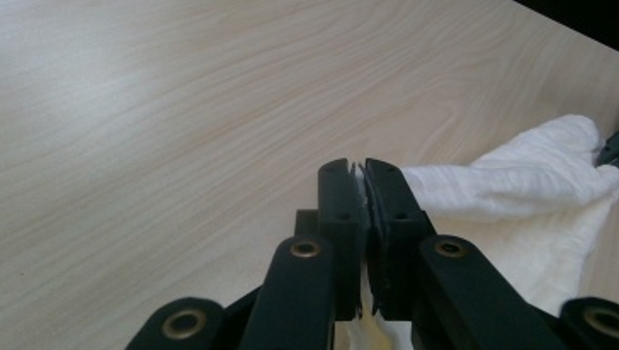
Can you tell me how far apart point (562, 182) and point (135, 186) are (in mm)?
244

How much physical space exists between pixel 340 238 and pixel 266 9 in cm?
30.4

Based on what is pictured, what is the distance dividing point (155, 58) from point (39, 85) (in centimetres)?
6.9

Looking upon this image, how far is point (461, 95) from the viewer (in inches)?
11.75

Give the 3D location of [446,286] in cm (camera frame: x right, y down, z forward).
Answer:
(2.2, 1.8, 6.0)

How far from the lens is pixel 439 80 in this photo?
1.009 ft

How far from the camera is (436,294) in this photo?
0.063m

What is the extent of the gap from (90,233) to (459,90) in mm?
280

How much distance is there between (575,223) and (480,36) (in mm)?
242

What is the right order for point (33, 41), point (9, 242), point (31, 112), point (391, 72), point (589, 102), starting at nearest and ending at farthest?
point (9, 242), point (31, 112), point (33, 41), point (391, 72), point (589, 102)

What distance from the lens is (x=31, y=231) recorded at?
0.162m

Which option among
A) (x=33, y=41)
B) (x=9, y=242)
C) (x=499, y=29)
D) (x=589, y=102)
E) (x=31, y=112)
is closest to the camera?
(x=9, y=242)

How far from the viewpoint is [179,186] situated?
0.191 meters

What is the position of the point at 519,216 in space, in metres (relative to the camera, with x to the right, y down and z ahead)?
(0.124, 0.025, 0.213)

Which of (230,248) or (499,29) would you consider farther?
(499,29)

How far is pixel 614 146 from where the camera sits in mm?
248

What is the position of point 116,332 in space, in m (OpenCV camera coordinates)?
(-0.074, 0.060, 0.143)

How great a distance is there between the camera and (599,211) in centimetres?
23.4

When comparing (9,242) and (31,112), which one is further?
(31,112)

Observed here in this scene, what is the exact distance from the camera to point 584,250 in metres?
0.212

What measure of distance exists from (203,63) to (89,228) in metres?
0.140

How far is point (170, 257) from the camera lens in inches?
6.55

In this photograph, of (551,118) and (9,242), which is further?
(551,118)
